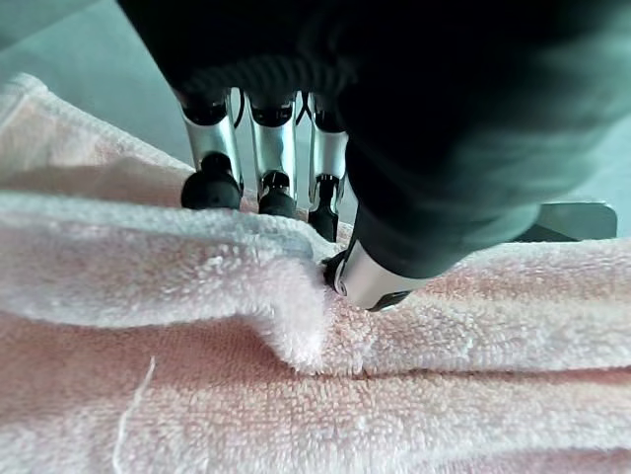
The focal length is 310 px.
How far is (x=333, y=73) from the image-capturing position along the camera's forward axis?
0.056 meters

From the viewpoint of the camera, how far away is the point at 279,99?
0.415ft

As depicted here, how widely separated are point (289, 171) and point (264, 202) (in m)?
0.020

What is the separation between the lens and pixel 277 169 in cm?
14.9

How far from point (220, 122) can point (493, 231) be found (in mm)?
110

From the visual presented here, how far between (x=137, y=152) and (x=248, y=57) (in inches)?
5.66

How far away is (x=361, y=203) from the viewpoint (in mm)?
72

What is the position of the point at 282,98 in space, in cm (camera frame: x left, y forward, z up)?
(1.6, 12.7, 6.4)

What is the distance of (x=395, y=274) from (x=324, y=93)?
4.7 cm

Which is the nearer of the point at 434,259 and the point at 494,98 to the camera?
the point at 494,98

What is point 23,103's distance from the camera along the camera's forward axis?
0.544 ft

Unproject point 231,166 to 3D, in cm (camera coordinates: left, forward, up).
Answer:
(4.0, 13.7, 3.9)

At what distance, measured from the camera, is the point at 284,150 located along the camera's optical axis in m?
0.145

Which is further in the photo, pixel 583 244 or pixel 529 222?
pixel 583 244

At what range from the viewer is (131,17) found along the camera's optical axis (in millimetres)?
64

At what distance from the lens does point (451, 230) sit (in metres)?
0.066

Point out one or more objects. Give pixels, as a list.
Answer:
- towel [295, 396]
